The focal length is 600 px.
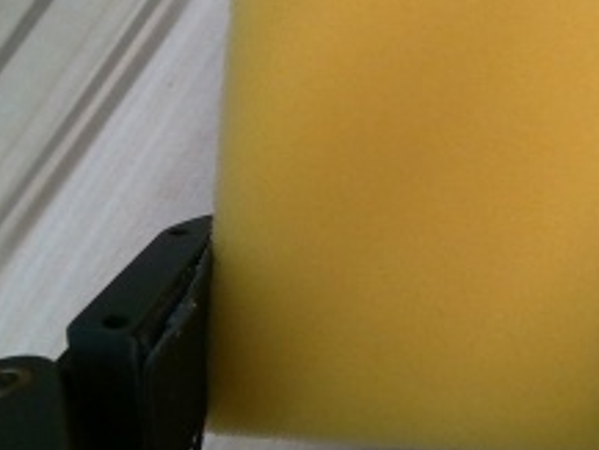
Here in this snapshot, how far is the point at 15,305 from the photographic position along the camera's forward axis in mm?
168

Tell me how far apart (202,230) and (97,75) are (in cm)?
10.0

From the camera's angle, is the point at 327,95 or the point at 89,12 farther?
the point at 89,12

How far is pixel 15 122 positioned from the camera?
178mm

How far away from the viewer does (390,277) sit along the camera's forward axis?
0.264 feet

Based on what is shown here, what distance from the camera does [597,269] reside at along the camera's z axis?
0.247ft

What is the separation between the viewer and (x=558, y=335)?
2.99 inches

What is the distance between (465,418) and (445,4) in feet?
0.18

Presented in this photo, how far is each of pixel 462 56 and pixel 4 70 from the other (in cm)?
14.8

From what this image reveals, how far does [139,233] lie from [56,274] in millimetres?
24

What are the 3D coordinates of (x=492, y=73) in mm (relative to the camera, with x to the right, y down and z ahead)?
(26, -21, 78)

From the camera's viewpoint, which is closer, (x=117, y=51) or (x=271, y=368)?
(x=271, y=368)

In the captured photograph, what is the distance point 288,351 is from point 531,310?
34 millimetres

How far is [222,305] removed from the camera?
87 millimetres

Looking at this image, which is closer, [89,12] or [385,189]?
[385,189]

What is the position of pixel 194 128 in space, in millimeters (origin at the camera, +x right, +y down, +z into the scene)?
(-27, -26, 167)

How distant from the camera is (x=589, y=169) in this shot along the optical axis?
75 mm

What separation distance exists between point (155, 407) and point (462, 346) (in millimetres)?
39

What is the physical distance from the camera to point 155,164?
167 millimetres

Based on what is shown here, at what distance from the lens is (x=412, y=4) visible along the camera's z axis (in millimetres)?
80

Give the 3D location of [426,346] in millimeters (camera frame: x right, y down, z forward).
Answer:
(17, 16, 79)
